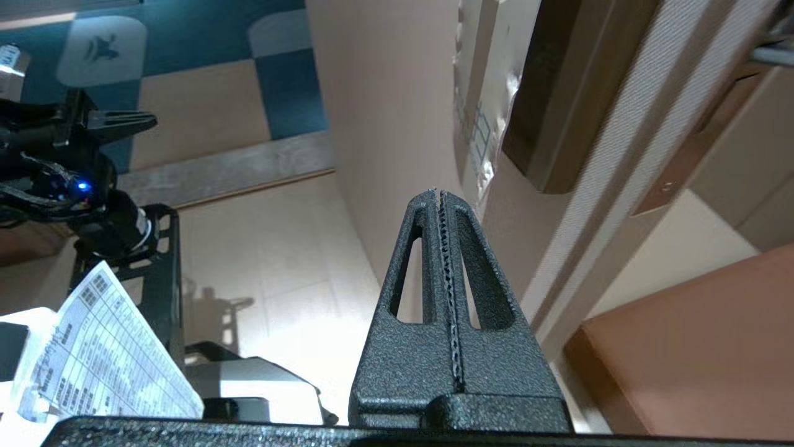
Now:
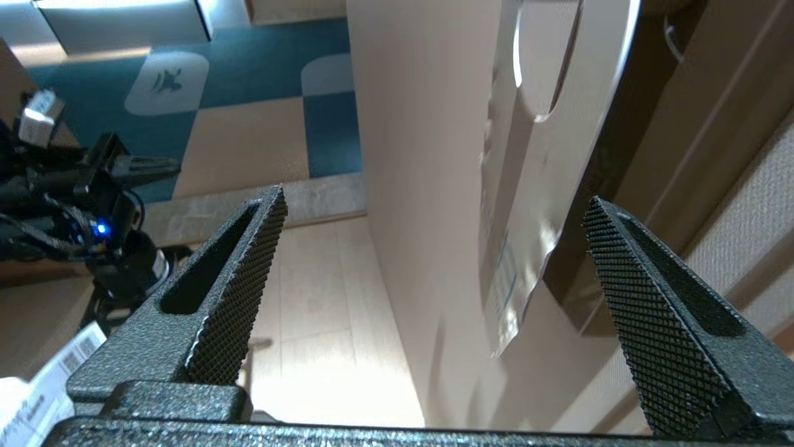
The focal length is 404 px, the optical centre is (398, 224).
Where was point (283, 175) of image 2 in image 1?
[243, 140]
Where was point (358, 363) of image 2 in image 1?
[340, 310]
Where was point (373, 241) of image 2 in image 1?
[343, 195]
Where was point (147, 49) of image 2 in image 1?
[72, 15]
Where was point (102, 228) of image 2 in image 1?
[82, 185]
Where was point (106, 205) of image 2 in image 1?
[86, 160]
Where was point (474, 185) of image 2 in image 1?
[444, 101]
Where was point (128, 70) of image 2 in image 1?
[53, 38]
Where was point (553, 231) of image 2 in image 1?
[517, 78]
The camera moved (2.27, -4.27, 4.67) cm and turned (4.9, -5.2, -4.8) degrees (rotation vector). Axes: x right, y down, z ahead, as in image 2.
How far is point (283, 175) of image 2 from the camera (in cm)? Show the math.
Same point in image 1: (243, 140)
Lens distortion: small
Without the rotation = (243, 140) rotated by (-4.9, 5.2, 4.8) degrees = (291, 167)
Parallax in x = 291 − 283 = 8 px, too small to triangulate
Depth ≈ 159.0 cm
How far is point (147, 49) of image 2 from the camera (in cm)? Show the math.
Same point in image 1: (72, 15)
Lens distortion: small
Without the rotation = (72, 15) rotated by (-4.9, 5.2, 4.8) degrees = (155, 46)
Parallax in x = 155 − 147 = 8 px, too small to triangulate
Depth ≈ 261.3 cm
